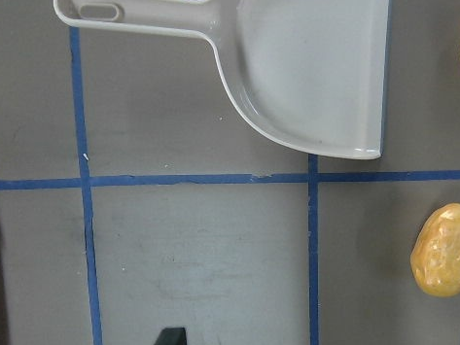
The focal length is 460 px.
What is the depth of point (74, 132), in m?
0.468
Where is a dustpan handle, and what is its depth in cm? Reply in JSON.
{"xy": [162, 17], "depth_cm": 40.5}
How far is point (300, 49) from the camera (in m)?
0.450
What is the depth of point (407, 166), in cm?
47.1
